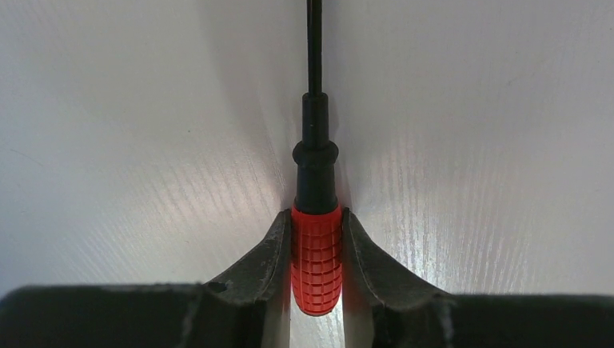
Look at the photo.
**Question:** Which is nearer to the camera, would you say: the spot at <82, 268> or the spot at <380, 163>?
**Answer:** the spot at <380, 163>

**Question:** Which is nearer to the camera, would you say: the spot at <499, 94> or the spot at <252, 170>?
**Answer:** the spot at <499, 94>

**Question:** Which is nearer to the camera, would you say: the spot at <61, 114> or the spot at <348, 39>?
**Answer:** the spot at <348, 39>

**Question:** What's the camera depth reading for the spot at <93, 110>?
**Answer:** ~13.0 centimetres

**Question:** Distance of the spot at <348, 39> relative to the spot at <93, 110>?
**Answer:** ~9.6 centimetres

